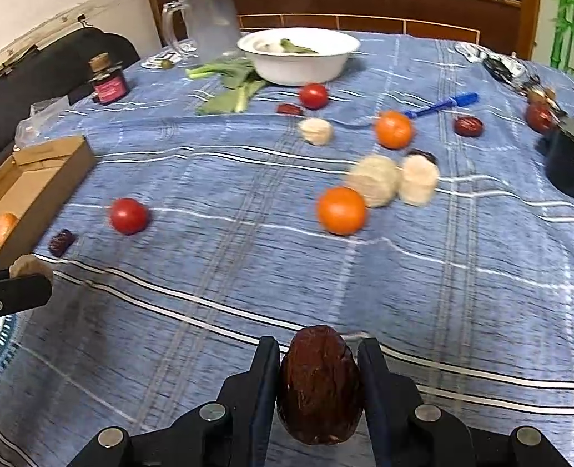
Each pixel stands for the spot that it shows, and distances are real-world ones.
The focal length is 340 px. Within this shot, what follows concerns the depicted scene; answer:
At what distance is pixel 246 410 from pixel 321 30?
48.9 centimetres

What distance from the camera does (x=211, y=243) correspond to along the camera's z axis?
0.241 m

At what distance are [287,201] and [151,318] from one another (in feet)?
0.429

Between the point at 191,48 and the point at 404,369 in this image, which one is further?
the point at 191,48

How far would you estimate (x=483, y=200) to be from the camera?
227 millimetres

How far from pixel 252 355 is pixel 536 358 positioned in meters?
0.162

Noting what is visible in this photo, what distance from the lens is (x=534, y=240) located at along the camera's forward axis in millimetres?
194

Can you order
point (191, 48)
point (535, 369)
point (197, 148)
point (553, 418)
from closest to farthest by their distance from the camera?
point (553, 418)
point (535, 369)
point (197, 148)
point (191, 48)

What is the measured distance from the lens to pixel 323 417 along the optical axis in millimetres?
88

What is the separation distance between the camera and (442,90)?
36.0 centimetres

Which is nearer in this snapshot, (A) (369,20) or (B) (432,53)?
(B) (432,53)

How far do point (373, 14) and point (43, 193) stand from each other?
89.4 cm

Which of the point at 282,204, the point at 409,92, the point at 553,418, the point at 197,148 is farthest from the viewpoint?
the point at 409,92

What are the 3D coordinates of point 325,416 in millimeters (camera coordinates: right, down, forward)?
(10, 53, 88)

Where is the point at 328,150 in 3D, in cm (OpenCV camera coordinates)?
(3.7, -7.4, 29.9)

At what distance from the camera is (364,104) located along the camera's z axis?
13.27 inches

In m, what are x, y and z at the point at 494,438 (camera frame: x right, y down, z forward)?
(0.049, 0.048, 0.059)

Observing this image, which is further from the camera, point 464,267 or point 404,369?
point 464,267

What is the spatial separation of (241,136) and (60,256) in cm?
21.0

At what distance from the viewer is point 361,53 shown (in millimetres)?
462

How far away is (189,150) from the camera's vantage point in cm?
33.3

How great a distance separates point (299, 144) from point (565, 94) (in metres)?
0.404

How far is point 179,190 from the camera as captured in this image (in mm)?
287
